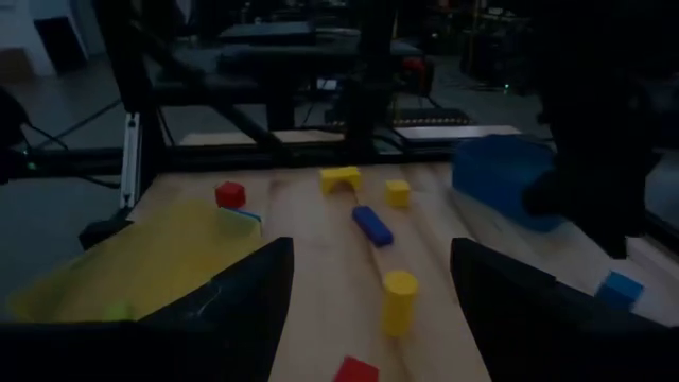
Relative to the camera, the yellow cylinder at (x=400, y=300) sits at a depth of 29.9 centimetres.
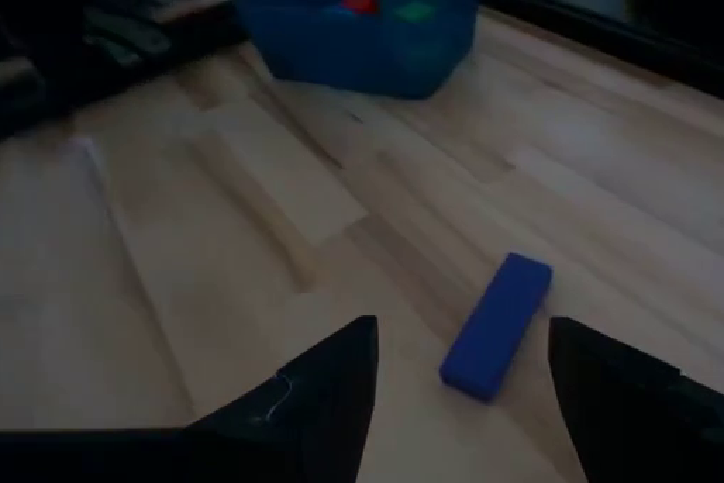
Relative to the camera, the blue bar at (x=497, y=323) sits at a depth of 20.9 centimetres.
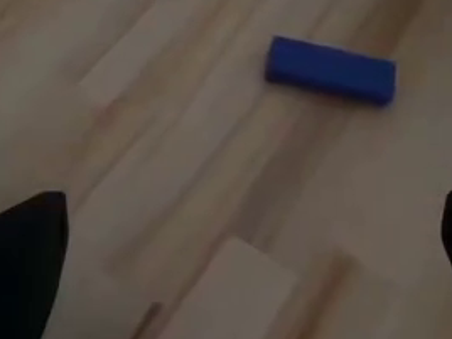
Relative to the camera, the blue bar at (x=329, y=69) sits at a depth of 31.7 centimetres.
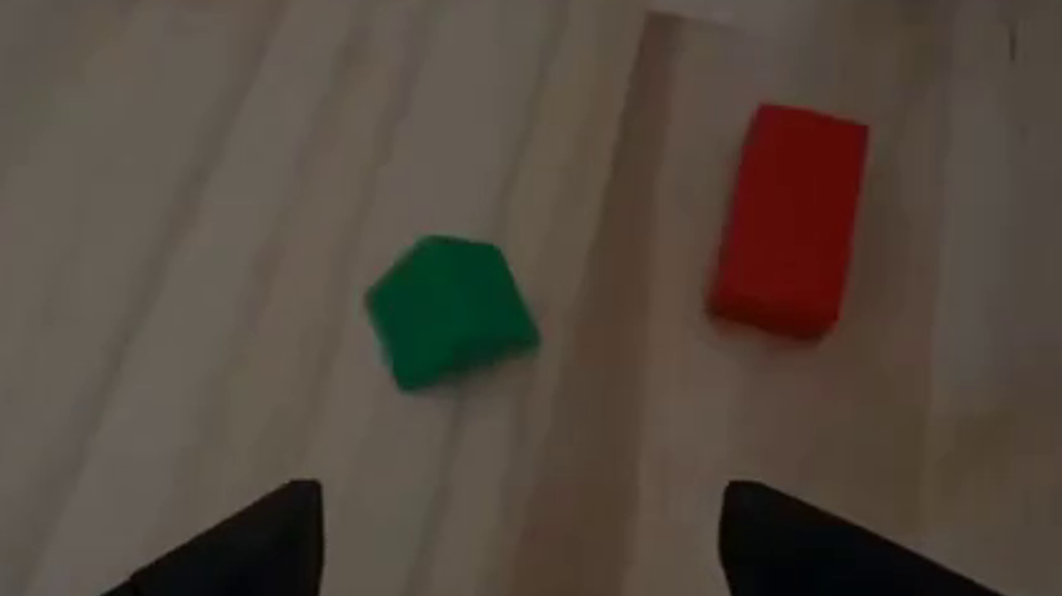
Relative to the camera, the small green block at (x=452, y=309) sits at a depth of 20.6 centimetres.
